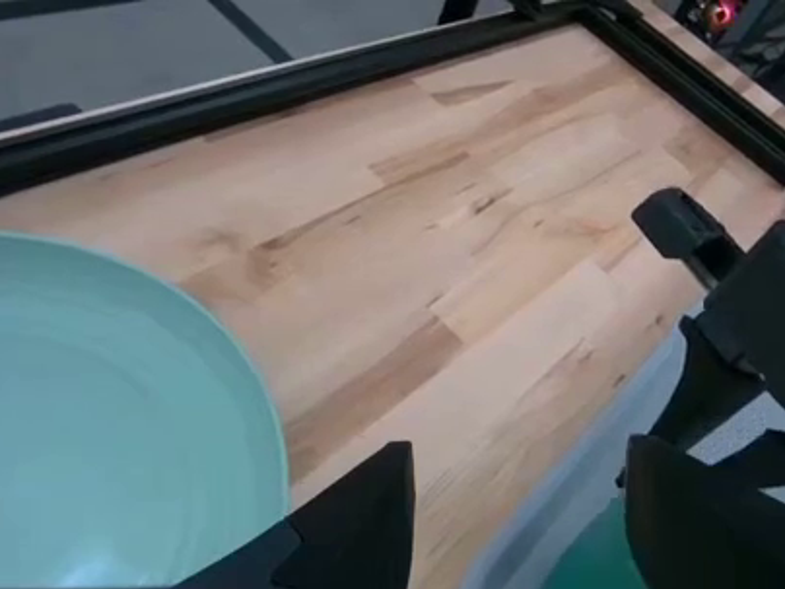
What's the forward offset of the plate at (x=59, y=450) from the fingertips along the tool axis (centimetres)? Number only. 15.3
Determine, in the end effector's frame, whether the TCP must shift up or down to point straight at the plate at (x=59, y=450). down
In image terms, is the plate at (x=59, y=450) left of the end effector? yes
